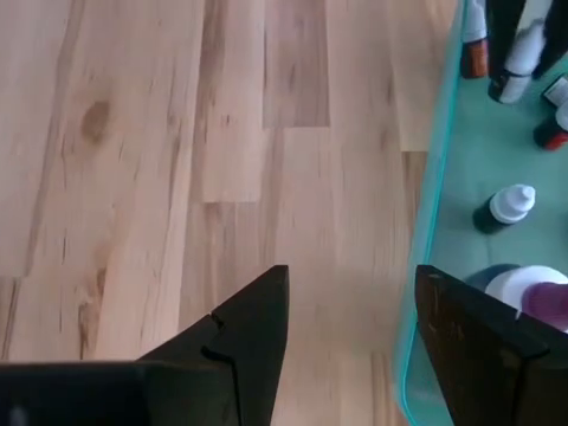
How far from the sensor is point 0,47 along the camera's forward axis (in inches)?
11.33

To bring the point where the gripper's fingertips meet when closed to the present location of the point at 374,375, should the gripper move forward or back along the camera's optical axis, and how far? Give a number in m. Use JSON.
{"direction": "forward", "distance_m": 0.094}

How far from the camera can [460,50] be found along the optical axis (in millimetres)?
248

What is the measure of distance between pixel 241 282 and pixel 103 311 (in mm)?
80

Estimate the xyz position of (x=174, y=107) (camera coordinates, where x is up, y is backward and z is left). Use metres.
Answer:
(0.070, -0.261, 0.071)

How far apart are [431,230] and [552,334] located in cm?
16.5

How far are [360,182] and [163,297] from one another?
13.3 centimetres

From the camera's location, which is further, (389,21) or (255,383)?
(389,21)

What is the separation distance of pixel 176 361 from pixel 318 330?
16.2cm

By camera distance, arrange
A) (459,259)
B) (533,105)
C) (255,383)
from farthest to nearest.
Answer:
(533,105), (459,259), (255,383)

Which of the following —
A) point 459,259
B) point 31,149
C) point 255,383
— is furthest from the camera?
point 31,149

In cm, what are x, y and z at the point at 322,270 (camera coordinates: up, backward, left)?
(-3.3, -22.1, -2.3)

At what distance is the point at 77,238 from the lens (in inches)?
9.48

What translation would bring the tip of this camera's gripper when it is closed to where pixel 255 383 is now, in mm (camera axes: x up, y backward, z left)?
(-13, 35, 26)

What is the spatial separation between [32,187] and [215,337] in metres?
0.24

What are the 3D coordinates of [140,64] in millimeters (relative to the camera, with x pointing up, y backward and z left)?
(102, -274, 98)

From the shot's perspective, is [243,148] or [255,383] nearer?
[255,383]

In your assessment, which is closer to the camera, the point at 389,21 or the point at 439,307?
the point at 439,307

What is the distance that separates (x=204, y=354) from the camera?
6.2cm

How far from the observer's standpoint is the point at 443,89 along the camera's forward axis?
0.809ft

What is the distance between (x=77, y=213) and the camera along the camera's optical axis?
24.5cm

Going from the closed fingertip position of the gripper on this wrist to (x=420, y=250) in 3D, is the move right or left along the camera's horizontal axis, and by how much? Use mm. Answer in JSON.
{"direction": "right", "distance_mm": 59}

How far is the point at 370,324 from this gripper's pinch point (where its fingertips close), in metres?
0.11

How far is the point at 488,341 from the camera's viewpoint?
65 millimetres

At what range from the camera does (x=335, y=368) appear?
20.5cm

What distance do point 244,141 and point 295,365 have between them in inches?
5.42

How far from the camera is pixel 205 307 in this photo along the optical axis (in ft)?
0.73
